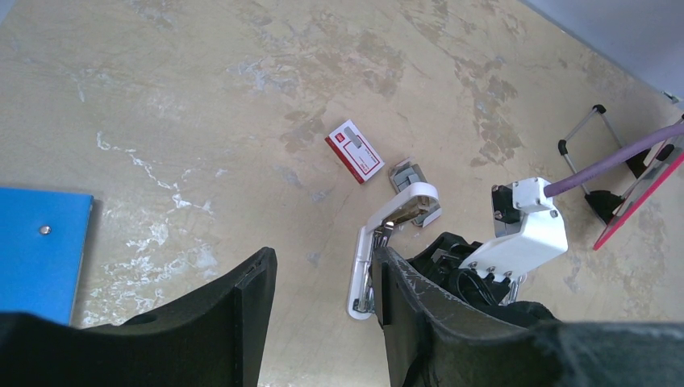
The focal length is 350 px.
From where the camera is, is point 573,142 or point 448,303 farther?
point 573,142

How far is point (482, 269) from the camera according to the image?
9.98 inches

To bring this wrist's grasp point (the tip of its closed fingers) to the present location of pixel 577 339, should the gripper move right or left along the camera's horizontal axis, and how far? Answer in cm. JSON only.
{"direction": "right", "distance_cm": 3.0}

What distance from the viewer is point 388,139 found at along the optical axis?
44.4 cm

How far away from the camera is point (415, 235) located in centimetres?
43.6

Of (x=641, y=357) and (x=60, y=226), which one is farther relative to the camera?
(x=60, y=226)

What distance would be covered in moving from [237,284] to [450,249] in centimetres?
19.0

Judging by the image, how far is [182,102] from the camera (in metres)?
0.353

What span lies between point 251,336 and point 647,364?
9.6cm

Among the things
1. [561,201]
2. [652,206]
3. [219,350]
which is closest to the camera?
[219,350]

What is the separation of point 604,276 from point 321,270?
49.0cm

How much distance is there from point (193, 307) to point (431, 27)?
0.532 metres

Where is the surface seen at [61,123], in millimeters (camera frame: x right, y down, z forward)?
(-258, -66, 309)

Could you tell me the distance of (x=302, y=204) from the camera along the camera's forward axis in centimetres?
38.5

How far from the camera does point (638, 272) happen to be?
601 mm

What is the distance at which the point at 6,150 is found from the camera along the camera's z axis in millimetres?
292

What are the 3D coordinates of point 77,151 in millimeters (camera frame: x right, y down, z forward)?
(-244, -41, 311)

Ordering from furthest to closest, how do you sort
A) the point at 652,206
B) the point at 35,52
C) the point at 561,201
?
1. the point at 652,206
2. the point at 561,201
3. the point at 35,52

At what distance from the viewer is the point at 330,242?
1.281ft

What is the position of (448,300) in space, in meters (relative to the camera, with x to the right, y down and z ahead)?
(0.026, 0.027, 0.089)

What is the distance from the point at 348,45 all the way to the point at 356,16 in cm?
4.7

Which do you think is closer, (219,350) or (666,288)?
(219,350)

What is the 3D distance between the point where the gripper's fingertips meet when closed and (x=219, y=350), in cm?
7.4

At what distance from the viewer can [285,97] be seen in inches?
15.69

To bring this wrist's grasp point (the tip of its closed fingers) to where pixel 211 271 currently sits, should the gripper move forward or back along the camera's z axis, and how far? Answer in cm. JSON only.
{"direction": "forward", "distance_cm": 19.0}

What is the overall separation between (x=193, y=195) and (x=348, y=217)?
16.9cm

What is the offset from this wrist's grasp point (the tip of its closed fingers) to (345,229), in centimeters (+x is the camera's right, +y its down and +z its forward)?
(0.6, 1.3, 25.2)
